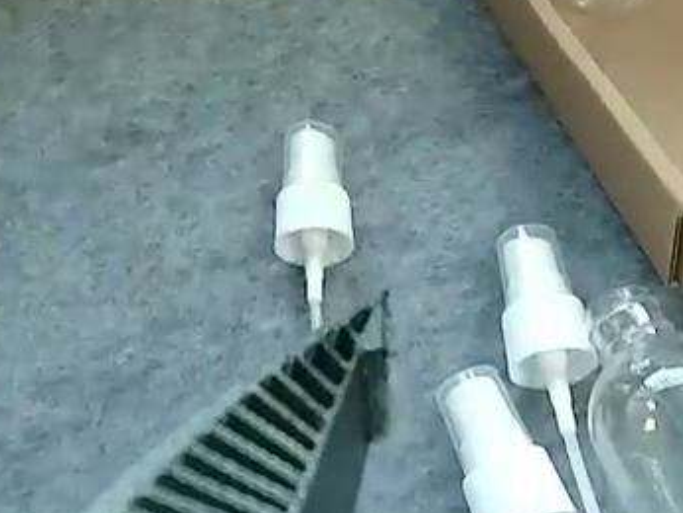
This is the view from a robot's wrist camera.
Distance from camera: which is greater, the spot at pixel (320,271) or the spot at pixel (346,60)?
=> The spot at pixel (346,60).
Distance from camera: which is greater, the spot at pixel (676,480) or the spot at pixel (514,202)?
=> The spot at pixel (514,202).
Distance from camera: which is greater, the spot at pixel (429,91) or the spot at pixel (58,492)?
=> The spot at pixel (429,91).
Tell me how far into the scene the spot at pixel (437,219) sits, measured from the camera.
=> 270 mm.
